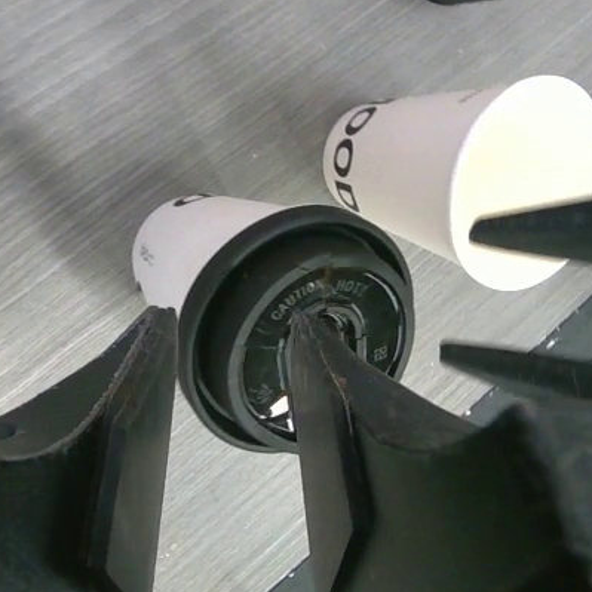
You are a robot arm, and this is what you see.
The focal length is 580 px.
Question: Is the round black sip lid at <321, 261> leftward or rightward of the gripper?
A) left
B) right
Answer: B

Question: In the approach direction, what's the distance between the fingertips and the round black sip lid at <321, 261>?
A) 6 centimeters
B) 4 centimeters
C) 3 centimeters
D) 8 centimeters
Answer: C

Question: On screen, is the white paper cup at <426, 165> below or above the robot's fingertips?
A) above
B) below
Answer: A

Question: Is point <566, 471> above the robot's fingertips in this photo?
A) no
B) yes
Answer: A

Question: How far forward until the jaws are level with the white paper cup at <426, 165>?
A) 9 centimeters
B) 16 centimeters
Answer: A

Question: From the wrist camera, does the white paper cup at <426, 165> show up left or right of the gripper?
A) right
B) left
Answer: A

